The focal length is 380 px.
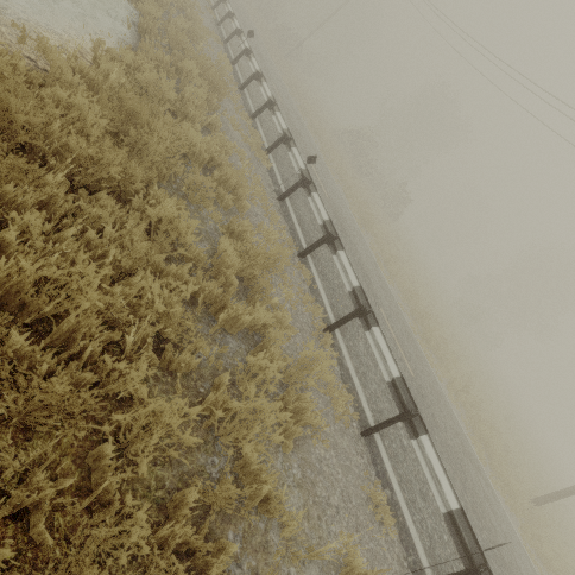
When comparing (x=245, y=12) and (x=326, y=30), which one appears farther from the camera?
(x=326, y=30)

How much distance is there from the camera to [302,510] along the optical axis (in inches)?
158

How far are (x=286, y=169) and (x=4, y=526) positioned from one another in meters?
10.8

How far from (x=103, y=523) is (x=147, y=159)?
4.26 m

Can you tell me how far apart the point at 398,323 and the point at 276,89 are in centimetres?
1397

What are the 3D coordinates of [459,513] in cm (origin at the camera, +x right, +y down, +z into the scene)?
(236, 311, 509)

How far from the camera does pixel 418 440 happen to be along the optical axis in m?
5.75

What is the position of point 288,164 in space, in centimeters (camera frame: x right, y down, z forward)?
(4, -387, 1209)

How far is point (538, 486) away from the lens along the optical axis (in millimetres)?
18611

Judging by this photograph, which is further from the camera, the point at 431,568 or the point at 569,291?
the point at 569,291

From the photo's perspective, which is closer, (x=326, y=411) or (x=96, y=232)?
(x=96, y=232)

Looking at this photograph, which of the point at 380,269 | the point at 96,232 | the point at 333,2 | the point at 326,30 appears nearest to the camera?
the point at 96,232

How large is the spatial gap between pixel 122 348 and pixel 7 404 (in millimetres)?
1223

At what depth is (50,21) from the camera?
6062 mm

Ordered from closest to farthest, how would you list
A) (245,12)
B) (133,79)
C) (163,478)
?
1. (163,478)
2. (133,79)
3. (245,12)

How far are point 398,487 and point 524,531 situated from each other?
9113mm

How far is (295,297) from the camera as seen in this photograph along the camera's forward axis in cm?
711

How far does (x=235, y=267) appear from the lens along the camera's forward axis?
17.1ft

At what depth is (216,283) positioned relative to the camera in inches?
188

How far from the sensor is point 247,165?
328 inches
